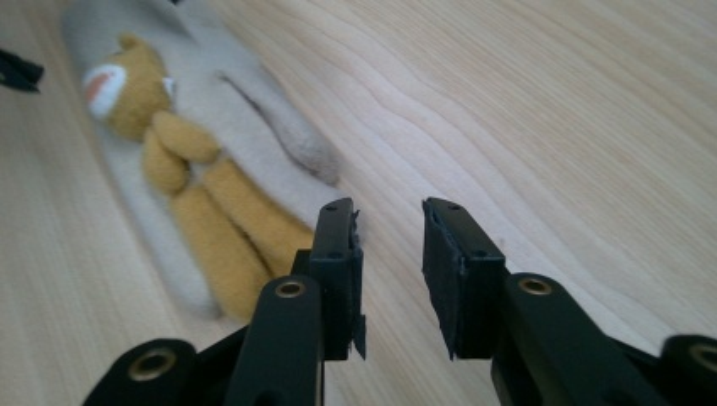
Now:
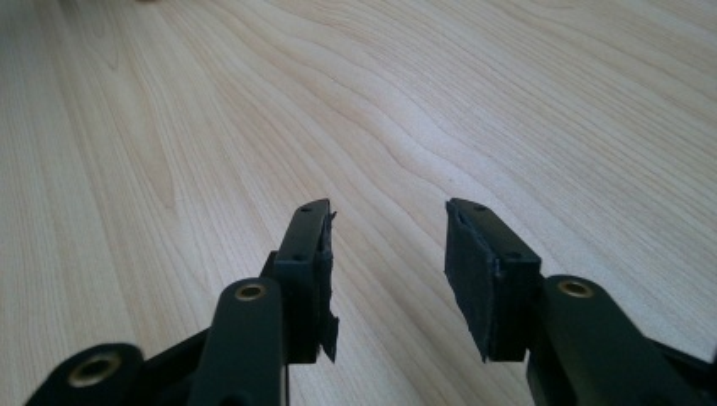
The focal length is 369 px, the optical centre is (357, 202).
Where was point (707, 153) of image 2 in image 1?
[619, 107]
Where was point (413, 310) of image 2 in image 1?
[395, 220]
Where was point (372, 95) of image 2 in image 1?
[358, 47]
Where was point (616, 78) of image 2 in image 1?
[558, 47]
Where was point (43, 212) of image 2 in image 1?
[21, 138]
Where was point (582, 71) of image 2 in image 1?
[533, 40]
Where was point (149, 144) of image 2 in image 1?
hidden
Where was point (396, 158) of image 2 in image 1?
[379, 100]
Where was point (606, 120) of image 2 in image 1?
[549, 79]
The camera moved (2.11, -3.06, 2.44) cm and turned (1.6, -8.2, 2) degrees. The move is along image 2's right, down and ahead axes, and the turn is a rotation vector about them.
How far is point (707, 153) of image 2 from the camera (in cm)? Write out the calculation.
Match in image 1: (619, 107)
Lens distortion: small
Corrected for the turn = (619, 107) rotated by (-1.6, 8.2, -2) degrees = (702, 96)
Shift in y = 96 - 153 = -57 px
Pixels from centre = 96 - 202 = -106 px
Depth = (focal length · move down - pixels from centre · move ahead) / shift = (369 · (-3.06) - (-106) · 2.44) / (-57) = (-1129.14 - (-258.64)) / (-57) = -870.5 / (-57) = 15.3 cm
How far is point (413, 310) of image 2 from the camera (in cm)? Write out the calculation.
Match in image 1: (395, 220)
Lens distortion: small
Corrected for the turn = (395, 220) rotated by (-1.6, 8.2, -2) degrees = (450, 229)
Shift in y = 229 - 310 = -81 px
Pixels from centre = 229 - 202 = 27 px
Depth = (focal length · move down - pixels from centre · move ahead) / shift = (369 · (-3.06) - 27 · 2.44) / (-81) = (-1129.14 - 65.88) / (-81) = -1195.02 / (-81) = 14.8 cm
